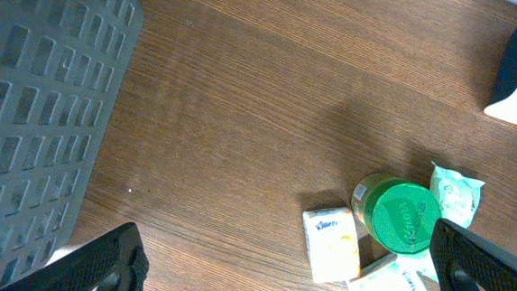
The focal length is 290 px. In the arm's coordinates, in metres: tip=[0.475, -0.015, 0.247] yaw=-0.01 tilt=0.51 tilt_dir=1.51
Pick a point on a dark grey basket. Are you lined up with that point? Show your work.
Dark grey basket: pixel (72, 14)
Where the gripper would land: (281, 174)
Offset right in the image ≈ -0.160 m
Offset up in the image ≈ 0.129 m
Image right, in the arm's axes = (cos(yaw), sin(yaw)) = (cos(-0.01), sin(-0.01)) = (1.000, -0.010)
Image up, in the arm's axes = (-sin(yaw), cos(yaw)) = (0.010, 1.000)
Move = offset right × image right + offset up × image up = -0.160 × (1.000, -0.010) + 0.129 × (0.010, 1.000) = (-0.159, 0.131) m
Goal = tip + move = (0.475, -0.015) + (-0.159, 0.131) = (0.316, 0.116) m
Length of the move = √((-0.159)² + 0.131²) = 0.206 m
Lined up (within 0.02 m)? 0.206 ≥ 0.02, so no
